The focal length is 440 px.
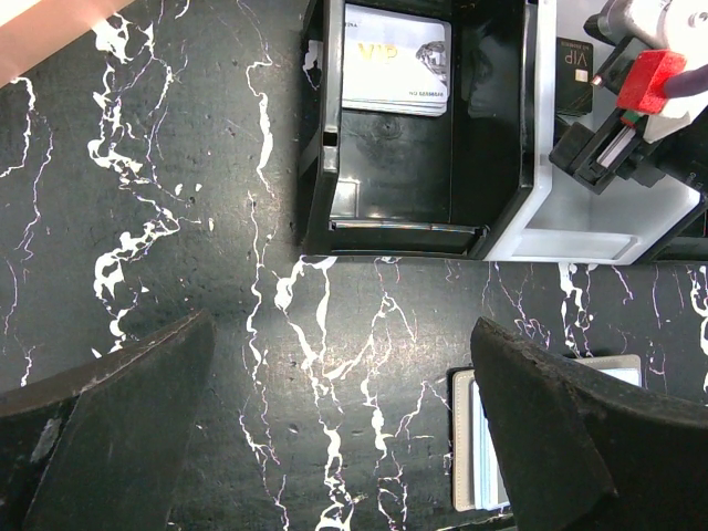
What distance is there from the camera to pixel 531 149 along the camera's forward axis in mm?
238

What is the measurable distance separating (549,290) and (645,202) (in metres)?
0.088

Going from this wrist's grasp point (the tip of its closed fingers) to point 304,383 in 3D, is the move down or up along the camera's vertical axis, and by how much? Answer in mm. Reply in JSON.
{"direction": "down", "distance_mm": 58}

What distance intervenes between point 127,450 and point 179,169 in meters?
0.209

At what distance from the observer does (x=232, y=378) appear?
27.8 cm

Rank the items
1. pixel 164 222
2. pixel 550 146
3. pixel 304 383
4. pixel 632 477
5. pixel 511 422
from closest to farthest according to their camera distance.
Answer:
pixel 632 477, pixel 511 422, pixel 550 146, pixel 164 222, pixel 304 383

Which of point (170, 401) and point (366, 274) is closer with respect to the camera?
point (170, 401)

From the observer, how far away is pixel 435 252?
274mm

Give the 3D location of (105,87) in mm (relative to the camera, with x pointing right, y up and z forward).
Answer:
(-144, 108, 256)

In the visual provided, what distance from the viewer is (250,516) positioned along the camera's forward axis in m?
0.283

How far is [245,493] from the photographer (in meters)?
0.281

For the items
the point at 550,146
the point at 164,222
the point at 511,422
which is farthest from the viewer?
the point at 164,222

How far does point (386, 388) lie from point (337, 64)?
20.8 cm

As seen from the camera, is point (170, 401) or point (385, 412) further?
point (385, 412)

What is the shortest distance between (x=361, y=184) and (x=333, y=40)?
9.8 centimetres

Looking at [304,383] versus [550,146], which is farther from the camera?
[304,383]

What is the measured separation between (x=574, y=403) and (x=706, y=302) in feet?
1.304

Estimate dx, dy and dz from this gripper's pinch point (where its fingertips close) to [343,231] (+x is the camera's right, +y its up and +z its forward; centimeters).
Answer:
(0.0, 4.0, 9.9)

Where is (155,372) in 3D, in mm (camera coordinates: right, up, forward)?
(-46, -25, 104)

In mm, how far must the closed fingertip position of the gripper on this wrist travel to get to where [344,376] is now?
156

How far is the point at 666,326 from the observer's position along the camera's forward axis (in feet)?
1.189

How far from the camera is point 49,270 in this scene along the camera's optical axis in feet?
0.824

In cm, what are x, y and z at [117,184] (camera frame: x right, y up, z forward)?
(-13.7, 5.1, 25.9)

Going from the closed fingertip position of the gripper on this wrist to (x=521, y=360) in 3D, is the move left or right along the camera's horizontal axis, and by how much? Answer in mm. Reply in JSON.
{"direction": "right", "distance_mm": 45}

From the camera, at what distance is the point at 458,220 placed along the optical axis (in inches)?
11.82

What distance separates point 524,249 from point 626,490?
23.2cm

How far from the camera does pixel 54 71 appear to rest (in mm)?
249
